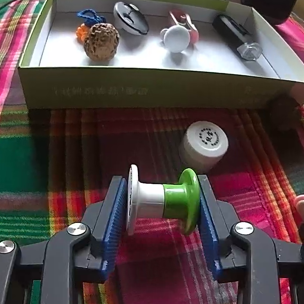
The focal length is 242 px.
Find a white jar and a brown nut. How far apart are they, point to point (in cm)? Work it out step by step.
White jar: at (204, 145), depth ≈ 13.7 cm
Brown nut: at (285, 111), depth ≈ 17.6 cm
Gap across the image ≈ 7.8 cm
Depth gap = 17.6 - 13.7 = 3.9 cm
Total distance = √(gap across the image² + depth gap²) = √(7.8² + 3.9²) = 8.7 cm
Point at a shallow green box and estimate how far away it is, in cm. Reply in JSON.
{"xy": [159, 90], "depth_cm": 15.6}
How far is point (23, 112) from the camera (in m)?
0.145
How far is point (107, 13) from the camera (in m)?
0.245
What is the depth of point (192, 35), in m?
0.230
